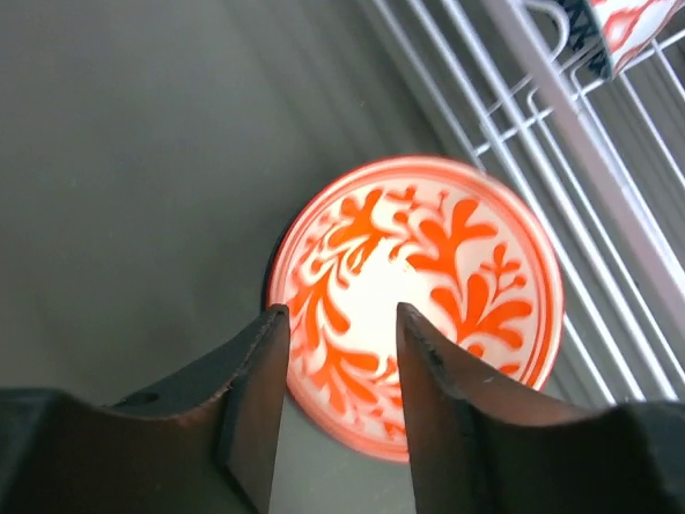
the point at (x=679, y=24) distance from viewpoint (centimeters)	26
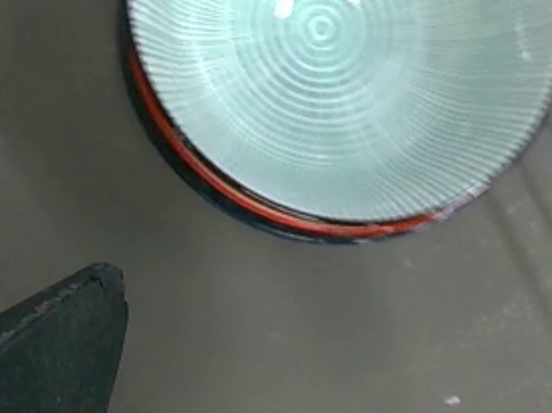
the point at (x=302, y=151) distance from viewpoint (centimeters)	21
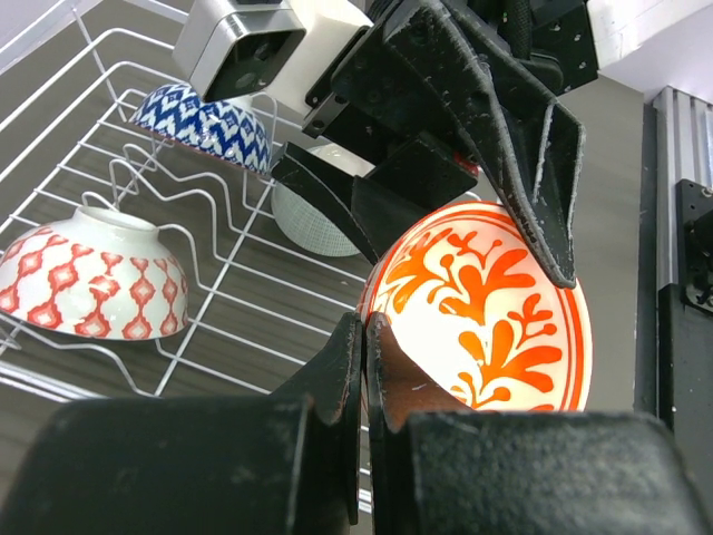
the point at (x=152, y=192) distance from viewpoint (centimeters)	40
